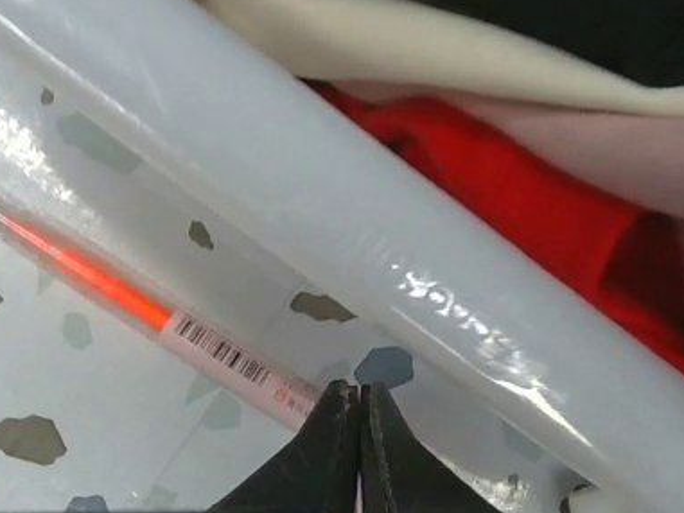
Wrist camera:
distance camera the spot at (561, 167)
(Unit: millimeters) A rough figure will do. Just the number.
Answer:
88
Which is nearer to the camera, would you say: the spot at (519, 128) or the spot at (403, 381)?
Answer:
spot at (519, 128)
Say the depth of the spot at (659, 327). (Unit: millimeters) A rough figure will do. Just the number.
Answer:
84
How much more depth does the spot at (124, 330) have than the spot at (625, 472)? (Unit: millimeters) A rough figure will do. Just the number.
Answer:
96
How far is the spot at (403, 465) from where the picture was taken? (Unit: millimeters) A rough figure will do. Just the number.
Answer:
96
